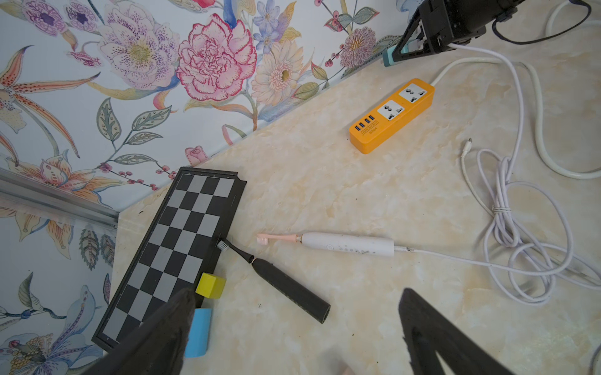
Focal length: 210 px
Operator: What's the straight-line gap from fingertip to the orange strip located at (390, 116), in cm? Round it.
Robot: 36 centimetres
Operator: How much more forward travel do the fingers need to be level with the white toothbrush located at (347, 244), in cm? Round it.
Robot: 17 centimetres
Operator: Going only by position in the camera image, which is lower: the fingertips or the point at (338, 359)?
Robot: the point at (338, 359)
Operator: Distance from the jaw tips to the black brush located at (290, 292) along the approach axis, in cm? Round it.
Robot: 14 centimetres
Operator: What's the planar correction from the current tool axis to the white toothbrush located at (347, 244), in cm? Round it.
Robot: right 7 centimetres, then down 13 centimetres
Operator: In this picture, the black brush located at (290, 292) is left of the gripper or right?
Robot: left
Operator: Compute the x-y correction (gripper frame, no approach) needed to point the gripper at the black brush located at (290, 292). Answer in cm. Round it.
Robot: left 1 centimetre, then down 18 centimetres
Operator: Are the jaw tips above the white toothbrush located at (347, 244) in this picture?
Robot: no
